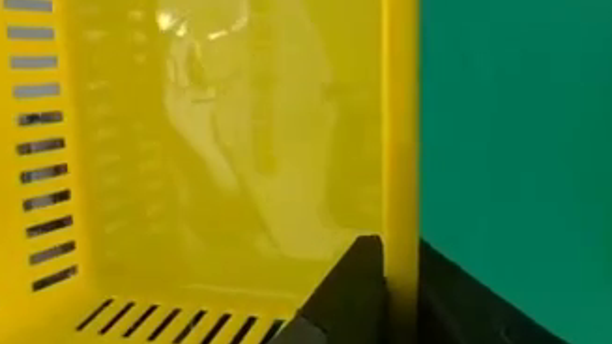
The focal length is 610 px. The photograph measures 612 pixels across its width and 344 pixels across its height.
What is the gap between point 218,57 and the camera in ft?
0.625

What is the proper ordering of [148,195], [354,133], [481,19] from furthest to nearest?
1. [481,19]
2. [148,195]
3. [354,133]

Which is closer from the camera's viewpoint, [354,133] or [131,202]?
[354,133]

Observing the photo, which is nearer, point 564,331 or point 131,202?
point 131,202

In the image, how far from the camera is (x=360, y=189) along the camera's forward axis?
18.1cm

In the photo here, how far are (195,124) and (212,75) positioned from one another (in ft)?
0.054

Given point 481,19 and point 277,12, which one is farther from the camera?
point 481,19

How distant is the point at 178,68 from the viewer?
0.195m

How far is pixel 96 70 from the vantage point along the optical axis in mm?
201

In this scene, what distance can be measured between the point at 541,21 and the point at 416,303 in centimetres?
20.9

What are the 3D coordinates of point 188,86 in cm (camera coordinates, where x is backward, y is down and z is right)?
(-19.5, -2.7, -3.7)

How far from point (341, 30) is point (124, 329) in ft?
0.363

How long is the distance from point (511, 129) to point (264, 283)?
13.5 cm

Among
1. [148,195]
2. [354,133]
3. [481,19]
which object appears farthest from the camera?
[481,19]

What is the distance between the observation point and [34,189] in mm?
189

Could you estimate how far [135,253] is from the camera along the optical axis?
8.12 inches

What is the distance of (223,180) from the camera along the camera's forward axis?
19.6 cm

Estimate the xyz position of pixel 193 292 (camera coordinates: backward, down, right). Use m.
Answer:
(-0.201, 0.039, -0.036)

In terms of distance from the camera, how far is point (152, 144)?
20.1 centimetres

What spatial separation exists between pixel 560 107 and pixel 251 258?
0.145 m

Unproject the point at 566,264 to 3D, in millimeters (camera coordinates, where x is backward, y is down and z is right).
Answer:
(-241, 38, 106)

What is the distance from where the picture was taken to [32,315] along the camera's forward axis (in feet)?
0.615

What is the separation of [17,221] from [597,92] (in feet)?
0.700
